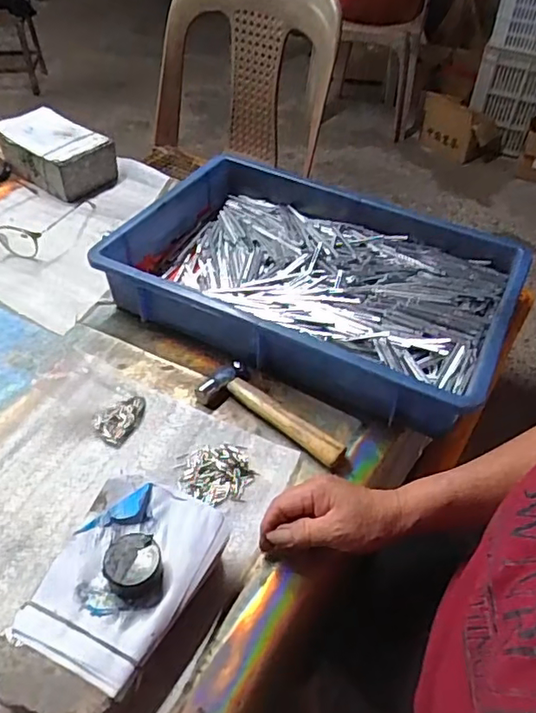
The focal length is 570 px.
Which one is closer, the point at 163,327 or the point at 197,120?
the point at 163,327

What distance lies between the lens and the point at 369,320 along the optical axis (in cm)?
59.4

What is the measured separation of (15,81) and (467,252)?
2119mm

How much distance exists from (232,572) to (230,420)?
150mm

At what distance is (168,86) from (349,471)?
0.94 meters

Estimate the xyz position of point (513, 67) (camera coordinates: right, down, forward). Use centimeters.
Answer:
(70.1, -82.6, 159.0)

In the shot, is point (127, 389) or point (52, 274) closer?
point (127, 389)

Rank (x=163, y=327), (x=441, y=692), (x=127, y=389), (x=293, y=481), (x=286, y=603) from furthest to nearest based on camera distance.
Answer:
1. (x=163, y=327)
2. (x=127, y=389)
3. (x=293, y=481)
4. (x=286, y=603)
5. (x=441, y=692)

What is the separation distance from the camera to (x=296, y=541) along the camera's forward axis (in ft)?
1.43

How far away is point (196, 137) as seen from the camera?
224.5cm

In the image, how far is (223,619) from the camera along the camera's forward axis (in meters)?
0.43

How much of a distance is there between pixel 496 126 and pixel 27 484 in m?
1.72

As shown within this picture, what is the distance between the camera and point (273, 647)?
1.387ft

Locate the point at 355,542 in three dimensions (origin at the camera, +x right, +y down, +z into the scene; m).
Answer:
(0.066, 0.140, 0.428)

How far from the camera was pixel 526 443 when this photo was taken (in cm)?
44.2

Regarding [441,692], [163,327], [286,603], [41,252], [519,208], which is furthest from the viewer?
[519,208]

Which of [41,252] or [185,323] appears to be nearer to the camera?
[185,323]

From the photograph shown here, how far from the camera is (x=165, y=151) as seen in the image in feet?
3.73

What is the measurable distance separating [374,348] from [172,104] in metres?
0.86

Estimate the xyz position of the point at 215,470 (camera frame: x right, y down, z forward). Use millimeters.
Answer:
(-47, 102, 513)

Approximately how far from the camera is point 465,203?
1.63 metres

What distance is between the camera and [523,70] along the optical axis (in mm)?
1573

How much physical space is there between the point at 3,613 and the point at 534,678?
13.81 inches
